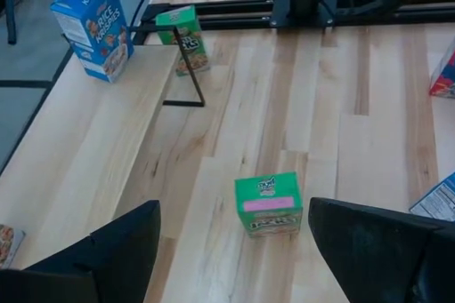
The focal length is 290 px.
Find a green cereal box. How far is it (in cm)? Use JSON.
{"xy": [267, 194], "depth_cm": 32.4}
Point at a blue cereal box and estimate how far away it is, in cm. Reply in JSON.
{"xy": [91, 19], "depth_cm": 33.6}
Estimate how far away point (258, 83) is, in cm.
56.1
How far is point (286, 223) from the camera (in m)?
0.368
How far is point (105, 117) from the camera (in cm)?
40.2
